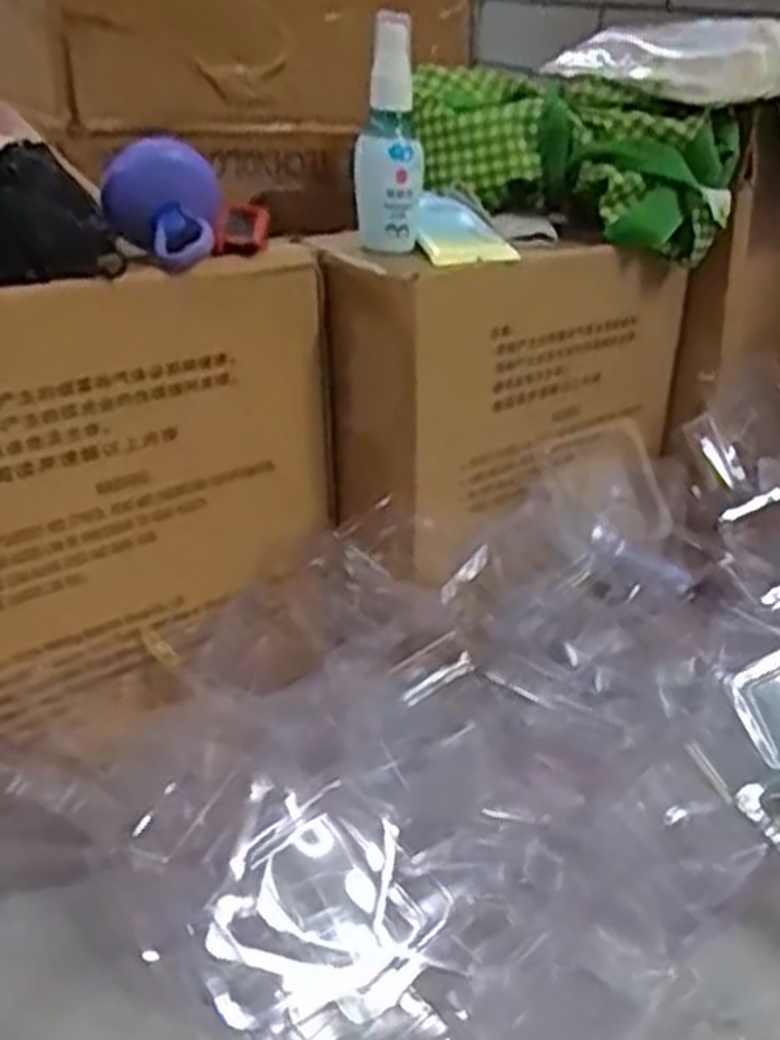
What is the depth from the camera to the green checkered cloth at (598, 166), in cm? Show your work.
Opposite edges: (414, 117), (732, 191)
Actual size across the line of sight ≈ 21.9 cm
Size in the image = √((732 - 414)² + (191 - 117)²) = 326 px
Focal length ≈ 1040 px
Distance from the camera = focal length × actual size / size in the image = 1040 × 21.9 / 326 = 69.9 cm
